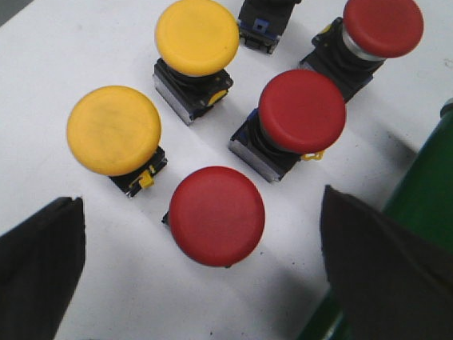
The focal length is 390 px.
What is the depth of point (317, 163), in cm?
24.2
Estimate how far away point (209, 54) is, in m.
0.173
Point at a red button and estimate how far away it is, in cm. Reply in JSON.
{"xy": [216, 207], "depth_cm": 15.3}
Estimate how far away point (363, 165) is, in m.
0.244
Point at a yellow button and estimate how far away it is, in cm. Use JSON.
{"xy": [114, 124], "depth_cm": 16.0}
